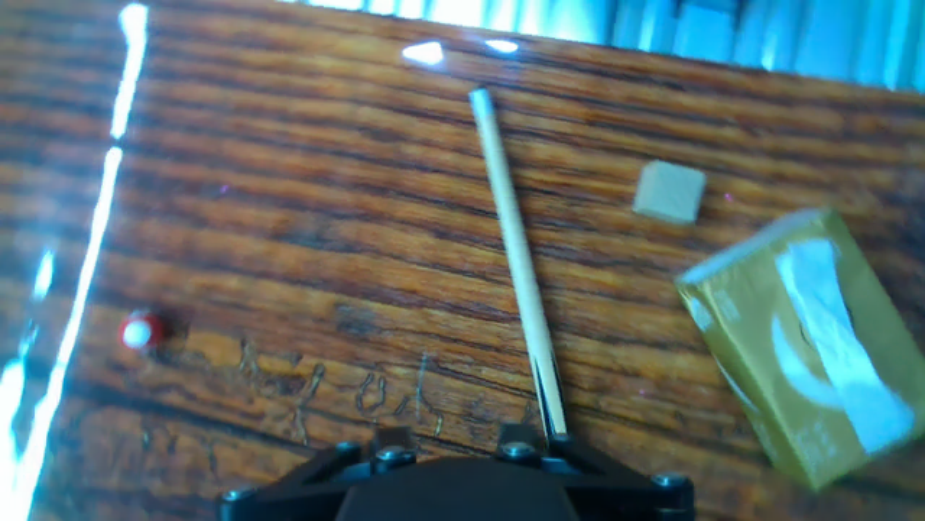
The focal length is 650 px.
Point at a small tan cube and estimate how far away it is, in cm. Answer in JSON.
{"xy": [669, 190], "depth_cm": 39.4}
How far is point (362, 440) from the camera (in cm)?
42.3
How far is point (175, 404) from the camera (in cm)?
42.5
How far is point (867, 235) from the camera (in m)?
0.421
